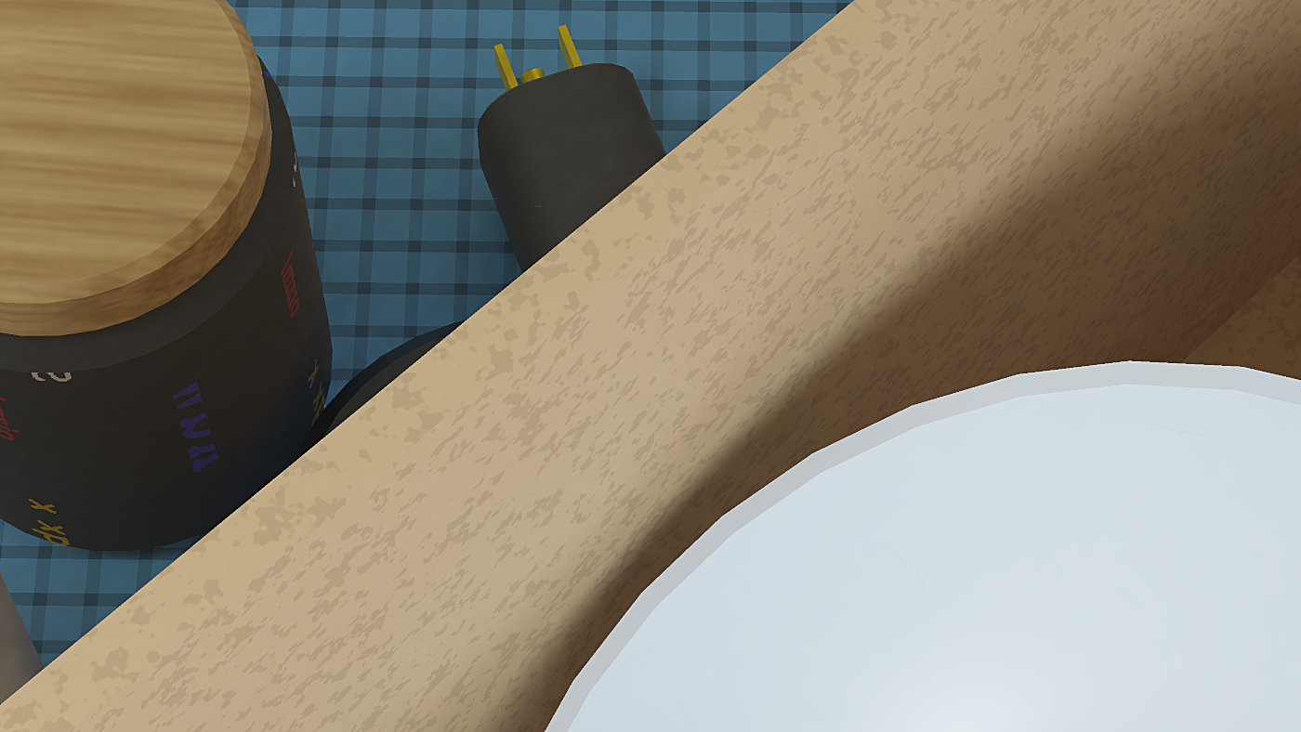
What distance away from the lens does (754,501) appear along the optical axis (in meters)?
0.398

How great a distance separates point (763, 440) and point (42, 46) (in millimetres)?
150

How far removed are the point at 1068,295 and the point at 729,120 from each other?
0.491 ft

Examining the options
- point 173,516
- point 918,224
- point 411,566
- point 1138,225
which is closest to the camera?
point 411,566

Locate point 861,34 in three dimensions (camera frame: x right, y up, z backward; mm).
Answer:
(24, 38, -358)

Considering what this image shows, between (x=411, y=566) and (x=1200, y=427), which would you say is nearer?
(x=411, y=566)

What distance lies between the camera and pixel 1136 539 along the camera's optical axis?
40.1 centimetres

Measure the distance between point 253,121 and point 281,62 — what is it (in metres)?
0.121

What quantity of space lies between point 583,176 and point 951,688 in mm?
174

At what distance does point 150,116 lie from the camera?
49.6cm

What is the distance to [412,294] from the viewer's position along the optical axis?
59.2 cm

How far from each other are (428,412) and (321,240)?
26.6cm

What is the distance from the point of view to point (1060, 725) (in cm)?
41.5

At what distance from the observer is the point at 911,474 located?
0.398m

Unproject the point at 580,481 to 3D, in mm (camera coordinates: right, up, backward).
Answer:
(-9, -14, -382)

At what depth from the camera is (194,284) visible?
0.500m

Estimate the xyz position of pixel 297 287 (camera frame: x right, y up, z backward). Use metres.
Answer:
(-0.060, 0.013, -0.531)

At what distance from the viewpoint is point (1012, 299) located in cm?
46.8

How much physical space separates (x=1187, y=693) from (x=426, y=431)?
0.410 feet

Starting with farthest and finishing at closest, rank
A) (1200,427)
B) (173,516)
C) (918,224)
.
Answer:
(173,516) → (918,224) → (1200,427)

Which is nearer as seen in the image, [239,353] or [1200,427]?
[1200,427]

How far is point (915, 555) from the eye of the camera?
408 mm

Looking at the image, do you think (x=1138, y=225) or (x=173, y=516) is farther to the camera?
(x=173, y=516)
